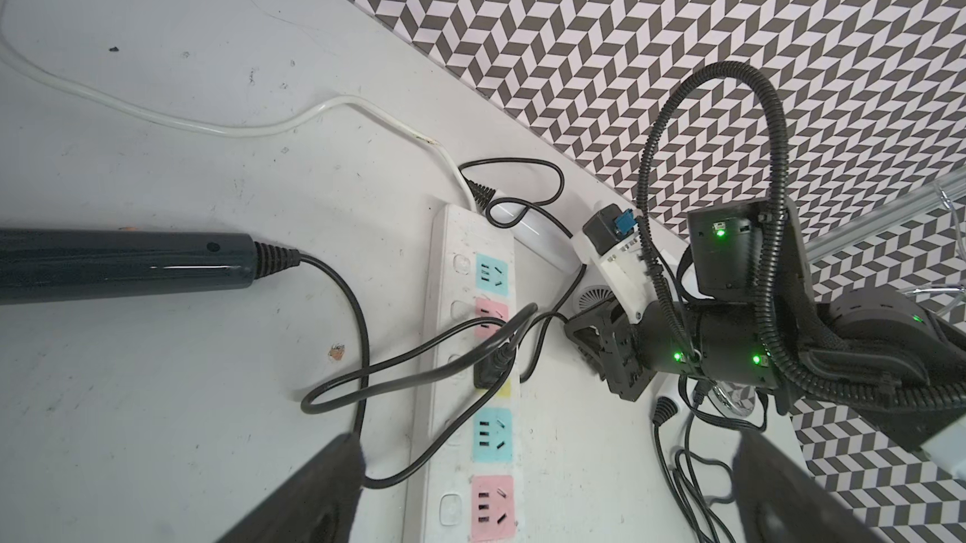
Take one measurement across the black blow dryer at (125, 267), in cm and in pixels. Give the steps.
Real size ≈ 3.3 cm
Endpoints: (124, 230), (127, 295)
Size in the image = sqrt((127 - 124)^2 + (295 - 230)^2) = 65 px
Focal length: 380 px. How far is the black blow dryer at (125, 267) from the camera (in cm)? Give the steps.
Depth = focal length * real size / size in the image = 380 * 3.3 / 65 = 19.3 cm
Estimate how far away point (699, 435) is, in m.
0.504
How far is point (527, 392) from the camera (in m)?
0.361
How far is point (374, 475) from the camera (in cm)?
25.0
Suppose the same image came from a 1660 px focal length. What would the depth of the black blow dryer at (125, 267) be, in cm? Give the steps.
Depth = focal length * real size / size in the image = 1660 * 3.3 / 65 = 84.3 cm
